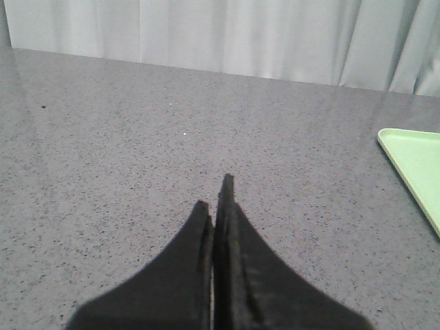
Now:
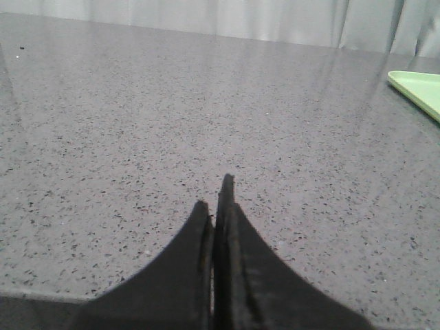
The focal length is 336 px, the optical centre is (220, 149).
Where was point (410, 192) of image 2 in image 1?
[372, 292]
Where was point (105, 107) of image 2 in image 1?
[118, 188]
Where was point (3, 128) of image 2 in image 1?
[34, 221]
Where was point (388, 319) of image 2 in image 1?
out of view
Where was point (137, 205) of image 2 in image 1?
hidden
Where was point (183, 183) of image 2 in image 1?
hidden
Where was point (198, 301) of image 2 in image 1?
on the gripper
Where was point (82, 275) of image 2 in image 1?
out of view
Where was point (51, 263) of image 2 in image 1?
out of view
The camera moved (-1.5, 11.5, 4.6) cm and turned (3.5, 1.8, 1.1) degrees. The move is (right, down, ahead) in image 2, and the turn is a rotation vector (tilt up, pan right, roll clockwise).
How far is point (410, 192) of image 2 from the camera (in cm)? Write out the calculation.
Same point in image 1: (372, 292)
Lens distortion: small
Corrected for the turn = (372, 292) rotated by (-3.5, -1.8, -1.1) degrees = (366, 312)
Parallax in y = 312 − 192 = 120 px
Pixels from centre = 312 − 149 = 163 px
Depth = (focal length × move down − pixels from centre × move ahead) / parallax = (336 × 11.5 − 163 × 4.6) / 120 = (3864 − 749.8) / 120 = 3114.2 / 120 = 26.0 cm
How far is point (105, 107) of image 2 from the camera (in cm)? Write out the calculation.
Same point in image 1: (118, 188)
Lens distortion: small
Corrected for the turn = (118, 188) rotated by (-3.5, -1.8, -1.1) degrees = (106, 212)
Parallax in y = 212 − 107 = 105 px
Pixels from centre = 212 − 149 = 63 px
Depth = (focal length × move down − pixels from centre × move ahead) / parallax = (336 × 11.5 − 63 × 4.6) / 105 = (3864 − 289.8) / 105 = 3574.2 / 105 = 34.0 cm
